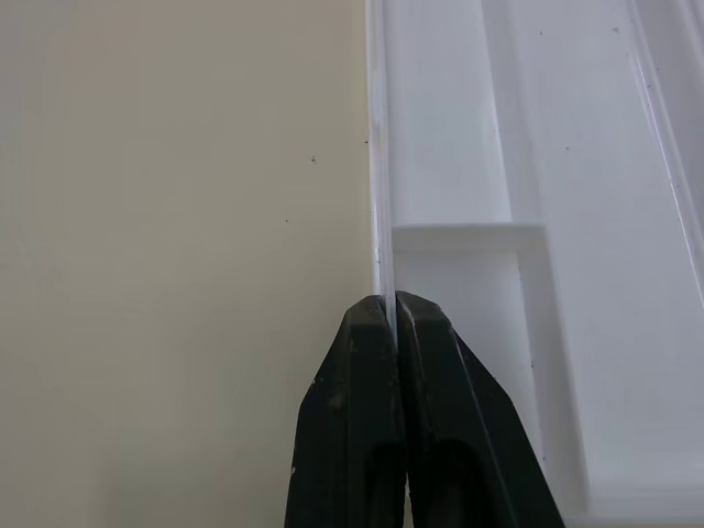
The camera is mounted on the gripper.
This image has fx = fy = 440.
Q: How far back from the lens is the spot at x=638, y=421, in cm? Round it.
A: 10
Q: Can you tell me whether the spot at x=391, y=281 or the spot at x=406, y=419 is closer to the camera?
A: spot at x=406, y=419
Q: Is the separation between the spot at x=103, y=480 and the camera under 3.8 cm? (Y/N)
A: N
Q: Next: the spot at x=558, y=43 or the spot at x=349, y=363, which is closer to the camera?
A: spot at x=349, y=363
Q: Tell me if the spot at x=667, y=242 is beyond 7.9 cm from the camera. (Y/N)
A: Y
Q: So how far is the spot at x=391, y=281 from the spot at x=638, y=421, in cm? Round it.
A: 6
